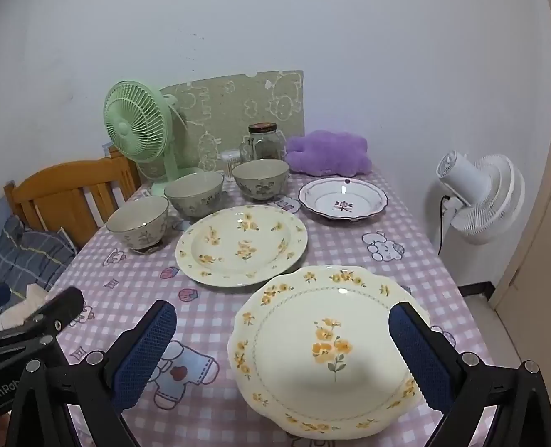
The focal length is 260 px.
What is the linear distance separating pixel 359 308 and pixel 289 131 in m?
0.551

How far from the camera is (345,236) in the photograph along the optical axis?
1.408 feet

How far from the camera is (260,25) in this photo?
1.743ft

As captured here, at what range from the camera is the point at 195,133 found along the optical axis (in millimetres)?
705

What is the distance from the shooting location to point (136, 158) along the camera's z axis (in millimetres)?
552

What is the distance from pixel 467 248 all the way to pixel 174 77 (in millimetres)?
1297

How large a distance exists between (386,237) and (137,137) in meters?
0.555

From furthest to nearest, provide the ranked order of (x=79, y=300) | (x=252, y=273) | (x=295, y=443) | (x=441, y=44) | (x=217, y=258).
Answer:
(x=441, y=44), (x=217, y=258), (x=252, y=273), (x=295, y=443), (x=79, y=300)

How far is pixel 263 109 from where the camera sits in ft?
2.179

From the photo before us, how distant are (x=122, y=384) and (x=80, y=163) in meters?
0.974

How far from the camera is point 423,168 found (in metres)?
0.724

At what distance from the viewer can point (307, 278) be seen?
313 mm

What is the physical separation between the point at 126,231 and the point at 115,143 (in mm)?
306

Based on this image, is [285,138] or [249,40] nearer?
[249,40]

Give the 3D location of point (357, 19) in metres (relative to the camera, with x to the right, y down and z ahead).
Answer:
(0.215, -0.556, 0.505)

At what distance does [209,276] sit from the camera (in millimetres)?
322

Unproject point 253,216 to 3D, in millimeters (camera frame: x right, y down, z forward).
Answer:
(-39, -13, 459)

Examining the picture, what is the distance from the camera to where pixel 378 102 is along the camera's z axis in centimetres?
63.0

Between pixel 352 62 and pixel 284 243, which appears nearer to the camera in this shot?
pixel 284 243

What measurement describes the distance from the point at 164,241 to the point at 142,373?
0.421m

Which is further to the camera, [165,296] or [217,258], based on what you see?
[217,258]

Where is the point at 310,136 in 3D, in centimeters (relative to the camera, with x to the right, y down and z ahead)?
(9.1, -23.2, 65.5)

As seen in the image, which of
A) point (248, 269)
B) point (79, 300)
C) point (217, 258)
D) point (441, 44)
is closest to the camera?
point (79, 300)
